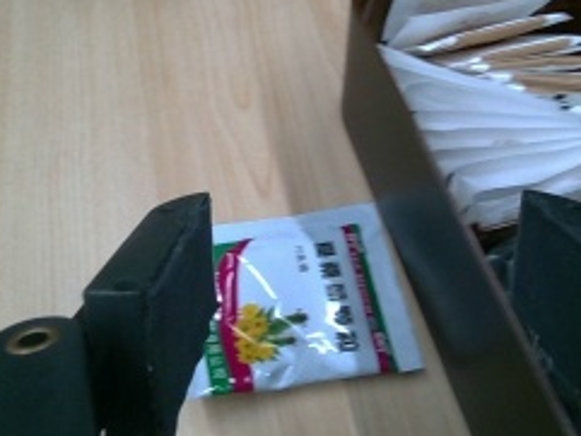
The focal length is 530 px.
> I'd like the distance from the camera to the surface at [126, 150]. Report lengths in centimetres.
It's 22.6 cm away.
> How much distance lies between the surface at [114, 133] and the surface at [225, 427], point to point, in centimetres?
Best guess: 13.2 cm.
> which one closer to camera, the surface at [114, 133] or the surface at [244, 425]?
The surface at [244, 425], by the look of it.
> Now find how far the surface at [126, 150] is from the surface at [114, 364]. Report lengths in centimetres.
~17.0 cm
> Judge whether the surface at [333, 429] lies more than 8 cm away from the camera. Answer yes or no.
yes
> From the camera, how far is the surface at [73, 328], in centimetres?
It's 6.8 cm away.
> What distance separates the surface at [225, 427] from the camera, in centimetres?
17.1 cm, roughly.
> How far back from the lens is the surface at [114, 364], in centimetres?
Estimated at 7.1 cm.
